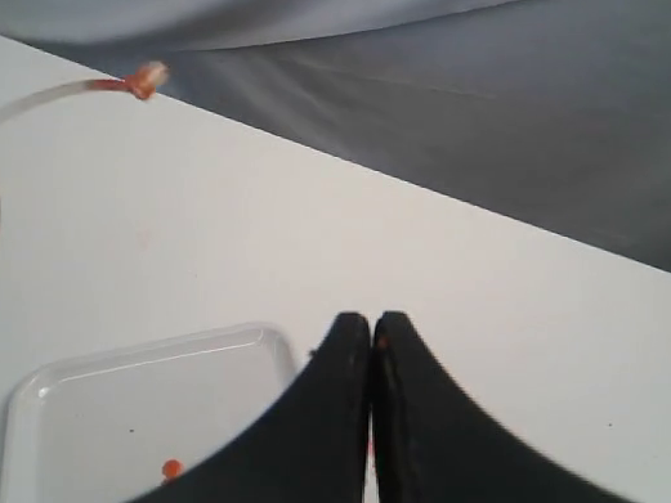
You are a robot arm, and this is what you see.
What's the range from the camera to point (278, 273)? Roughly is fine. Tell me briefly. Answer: Somewhere near 600 millimeters.
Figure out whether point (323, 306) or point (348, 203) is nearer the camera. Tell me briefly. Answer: Going with point (323, 306).
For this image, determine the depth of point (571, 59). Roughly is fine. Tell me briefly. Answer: Looks like 1163 millimeters.
